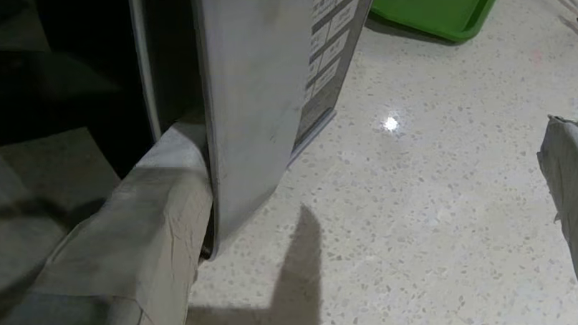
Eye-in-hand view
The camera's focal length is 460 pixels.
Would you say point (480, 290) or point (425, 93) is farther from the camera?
Point (425, 93).
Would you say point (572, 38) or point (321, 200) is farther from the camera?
Point (572, 38).
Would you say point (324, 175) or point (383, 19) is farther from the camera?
Point (383, 19).
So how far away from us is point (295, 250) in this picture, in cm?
28.4 cm.
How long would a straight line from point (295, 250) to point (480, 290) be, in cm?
12.1 cm.
